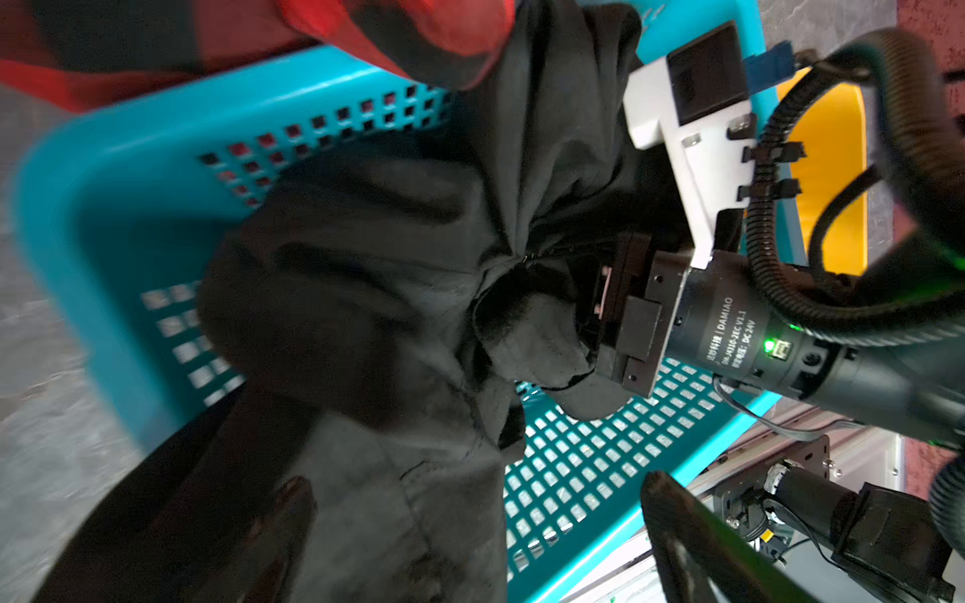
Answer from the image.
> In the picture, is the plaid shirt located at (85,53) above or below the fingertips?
above
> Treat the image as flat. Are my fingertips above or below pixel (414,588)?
above
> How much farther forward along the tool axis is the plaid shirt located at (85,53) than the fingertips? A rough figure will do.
6 centimetres
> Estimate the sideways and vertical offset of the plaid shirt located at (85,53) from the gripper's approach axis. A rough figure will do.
12 centimetres left, 10 centimetres up
